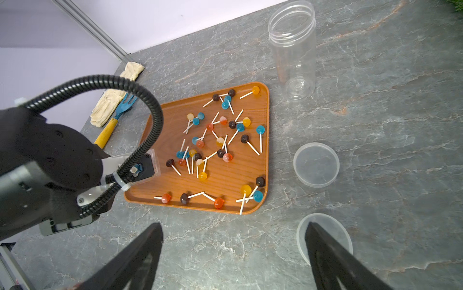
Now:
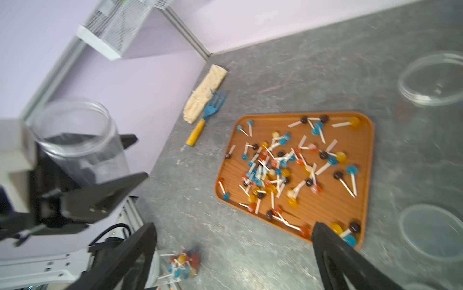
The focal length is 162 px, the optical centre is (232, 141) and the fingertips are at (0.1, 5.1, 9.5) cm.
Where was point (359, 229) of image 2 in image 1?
[264, 182]
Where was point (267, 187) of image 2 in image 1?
[182, 170]
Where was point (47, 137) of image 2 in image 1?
out of view
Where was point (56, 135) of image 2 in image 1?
out of view
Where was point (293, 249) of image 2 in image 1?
[210, 228]
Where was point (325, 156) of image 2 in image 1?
[234, 125]
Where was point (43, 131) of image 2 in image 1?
out of view
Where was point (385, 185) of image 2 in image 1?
[282, 138]
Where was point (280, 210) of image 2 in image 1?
[195, 189]
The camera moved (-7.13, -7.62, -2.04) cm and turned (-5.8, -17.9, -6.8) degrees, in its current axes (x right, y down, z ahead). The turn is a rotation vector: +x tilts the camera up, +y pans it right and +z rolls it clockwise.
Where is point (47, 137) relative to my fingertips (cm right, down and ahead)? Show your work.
In image 1: out of view, so can't triangulate
Estimated depth ≈ 13.2 cm
Right of the camera = (x - centre x) · depth / focal length = (47 - 232) · 13.2 / 162 = -15.1 cm
Down from the camera = (y - centre y) · depth / focal length = (137 - 141) · 13.2 / 162 = -0.3 cm
From the fingertips = (right, down, depth) - fingertips = (-15.1, -0.3, 13.2) - (0.1, 5.1, 9.5) = (-15.2, -5.4, 3.7) cm
Between the fingers? no
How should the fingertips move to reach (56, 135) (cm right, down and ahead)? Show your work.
In image 1: out of view, so can't triangulate
Estimated depth ≈ 13.5 cm
Right of the camera = (x - centre x) · depth / focal length = (56 - 232) · 13.5 / 162 = -14.7 cm
Down from the camera = (y - centre y) · depth / focal length = (135 - 141) · 13.5 / 162 = -0.5 cm
From the fingertips = (right, down, depth) - fingertips = (-14.7, -0.5, 13.5) - (0.1, 5.1, 9.5) = (-14.8, -5.6, 4.0) cm
Between the fingers? no
